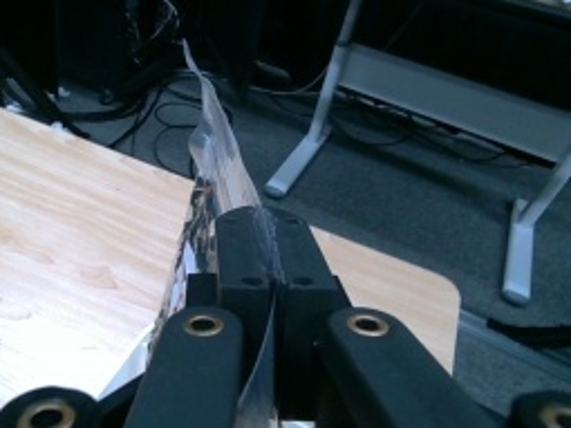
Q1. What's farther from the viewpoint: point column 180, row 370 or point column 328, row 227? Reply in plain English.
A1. Point column 328, row 227 is further.

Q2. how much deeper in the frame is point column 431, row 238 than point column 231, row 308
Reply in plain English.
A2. My estimate is 5 ft.

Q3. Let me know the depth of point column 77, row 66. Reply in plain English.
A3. Somewhere near 5 ft.

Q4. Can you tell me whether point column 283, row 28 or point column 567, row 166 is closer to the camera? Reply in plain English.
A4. Point column 567, row 166.

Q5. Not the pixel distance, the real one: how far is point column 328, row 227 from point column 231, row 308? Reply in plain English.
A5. Roughly 5 ft.

